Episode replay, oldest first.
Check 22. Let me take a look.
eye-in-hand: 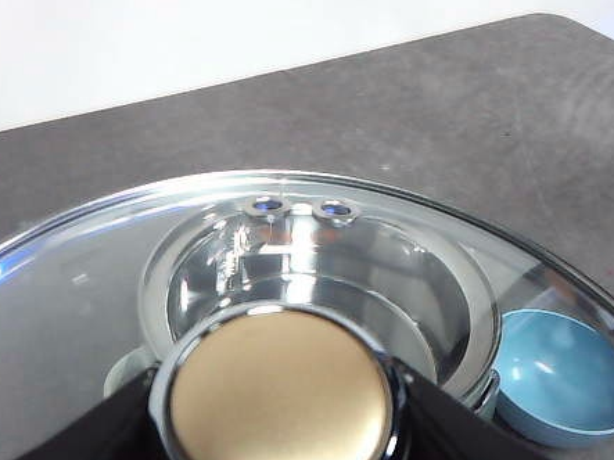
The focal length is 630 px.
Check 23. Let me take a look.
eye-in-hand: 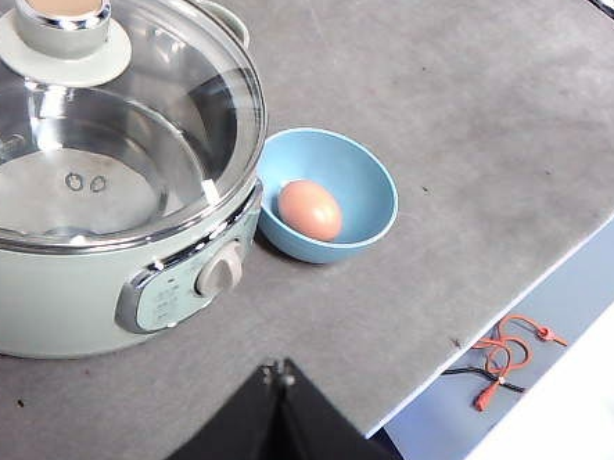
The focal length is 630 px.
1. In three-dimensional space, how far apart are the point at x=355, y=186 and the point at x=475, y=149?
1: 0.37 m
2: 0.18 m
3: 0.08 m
2
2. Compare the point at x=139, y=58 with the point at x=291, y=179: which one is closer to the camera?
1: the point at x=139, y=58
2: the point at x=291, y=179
1
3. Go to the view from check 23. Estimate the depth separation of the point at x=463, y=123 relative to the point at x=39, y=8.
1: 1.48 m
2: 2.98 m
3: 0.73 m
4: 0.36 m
4
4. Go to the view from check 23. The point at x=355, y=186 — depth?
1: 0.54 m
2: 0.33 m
1
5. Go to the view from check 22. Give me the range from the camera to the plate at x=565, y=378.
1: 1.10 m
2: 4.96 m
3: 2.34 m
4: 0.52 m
4
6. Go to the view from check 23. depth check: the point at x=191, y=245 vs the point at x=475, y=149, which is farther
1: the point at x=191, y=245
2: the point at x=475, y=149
2
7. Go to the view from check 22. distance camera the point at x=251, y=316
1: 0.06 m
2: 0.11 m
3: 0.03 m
2
